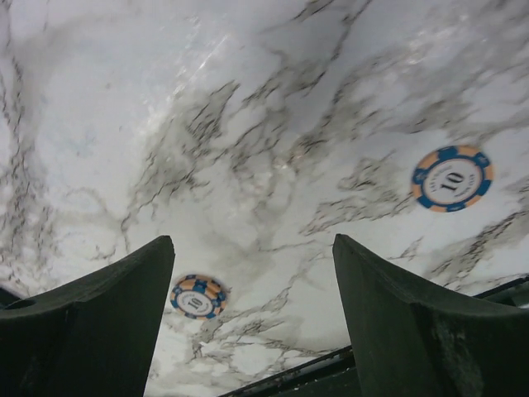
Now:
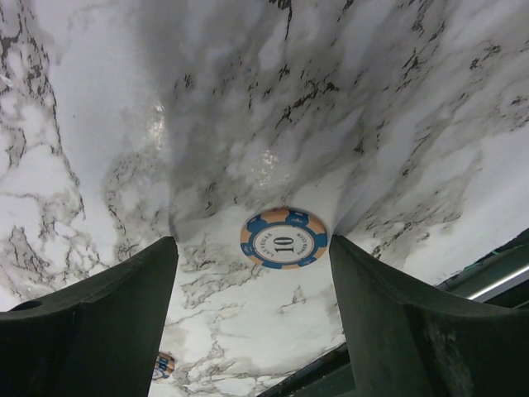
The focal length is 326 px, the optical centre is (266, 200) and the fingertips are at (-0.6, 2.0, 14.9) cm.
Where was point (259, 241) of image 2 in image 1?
[434, 172]
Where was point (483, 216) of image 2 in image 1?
out of view
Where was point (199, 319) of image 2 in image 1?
[299, 251]
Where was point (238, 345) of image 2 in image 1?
[305, 298]
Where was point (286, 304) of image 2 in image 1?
[393, 257]
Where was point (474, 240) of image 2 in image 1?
out of view
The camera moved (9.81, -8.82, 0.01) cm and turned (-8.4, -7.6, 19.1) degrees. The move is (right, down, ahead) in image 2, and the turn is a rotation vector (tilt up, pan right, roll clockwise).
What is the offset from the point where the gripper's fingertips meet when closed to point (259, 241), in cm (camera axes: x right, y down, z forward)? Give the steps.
Match in image 1: (434, 172)
Lens distortion: small
Corrected for the turn = (434, 172) rotated by (8.4, 7.6, -19.1) degrees = (471, 51)
Parallax in x = 471 - 259 = 212 px
Pixels from centre = 471 - 266 = 205 px
Depth = (focal length * move right - pixels from centre * move ahead) / parallax = (326 * 9.81 - 205 * 0.01) / 212 = (3198.06 - 2.05) / 212 = 3196.01 / 212 = 15.1 cm
Right of the camera = (x - centre x) * depth / focal length = (259 - 266) * 15.1 / 326 = -0.3 cm
Down from the camera = (y - centre y) * depth / focal length = (241 - 200) * 15.1 / 326 = 1.9 cm
From the fingertips = (right, down, depth) - fingertips = (-0.3, 1.9, 15.1) - (-0.6, 2.0, 14.9) = (0.3, -0.1, 0.2) cm
Is that point where the fingertips would close? yes
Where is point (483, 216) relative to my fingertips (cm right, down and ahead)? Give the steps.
Match in image 1: out of view, so can't triangulate
Depth by eye ~ 13.6 cm
Right of the camera ~ 9.2 cm
Down from the camera ~ 0.7 cm
From the fingertips = (right, down, depth) - fingertips = (9.2, 0.7, 13.6) - (-0.6, 2.0, 14.9) = (9.8, -1.3, -1.3) cm
Is that point where the fingertips would close? no
